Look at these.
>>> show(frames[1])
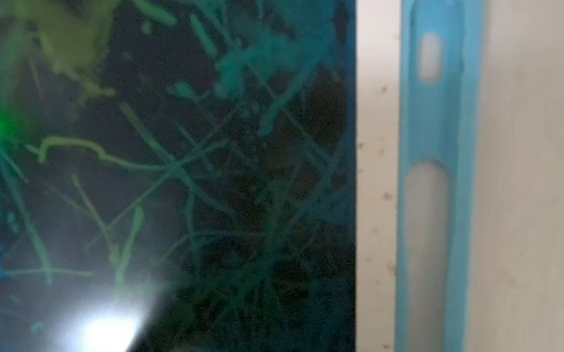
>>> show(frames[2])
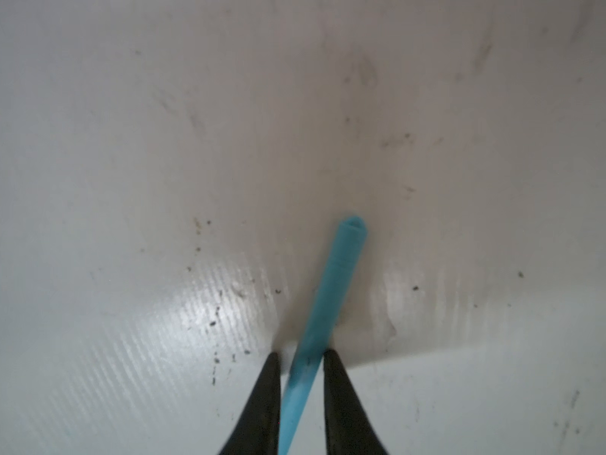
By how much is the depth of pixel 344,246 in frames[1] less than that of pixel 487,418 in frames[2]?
21 millimetres
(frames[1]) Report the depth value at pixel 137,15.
~82 millimetres
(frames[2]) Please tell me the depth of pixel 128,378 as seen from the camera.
~95 millimetres
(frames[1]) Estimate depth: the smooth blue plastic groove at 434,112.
~82 millimetres
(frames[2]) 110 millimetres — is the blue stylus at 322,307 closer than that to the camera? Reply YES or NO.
YES
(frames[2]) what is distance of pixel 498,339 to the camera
~95 millimetres
